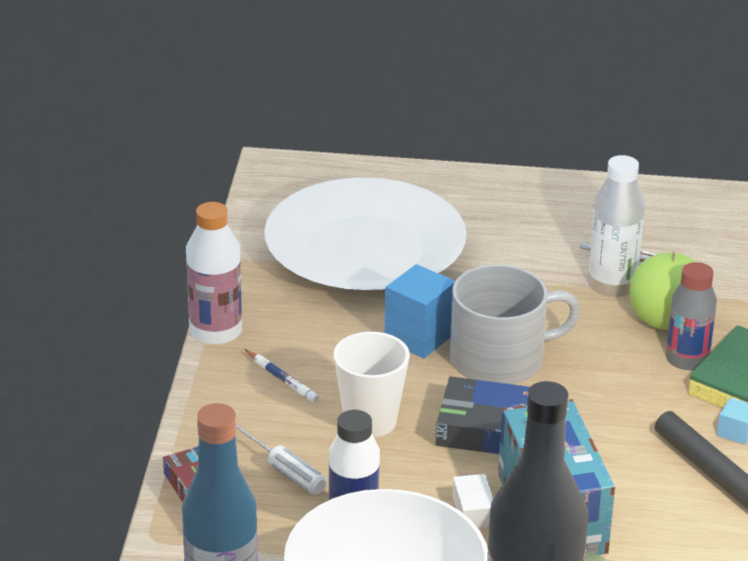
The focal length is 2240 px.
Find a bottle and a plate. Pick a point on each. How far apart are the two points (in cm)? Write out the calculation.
Bottle: pixel (214, 277), depth ≈ 215.9 cm
Plate: pixel (364, 232), depth ≈ 236.3 cm
Offset in the image plane ≈ 15.1 cm
Depth offset = 236.3 - 215.9 = 20.4 cm
Distance = √(offset in the image plane² + depth offset²) = √(15.1² + 20.4²) = 25.4 cm
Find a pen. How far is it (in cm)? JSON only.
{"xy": [284, 377], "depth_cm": 214.9}
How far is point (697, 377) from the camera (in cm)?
213.1
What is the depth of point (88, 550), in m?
2.87
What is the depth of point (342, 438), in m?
1.92
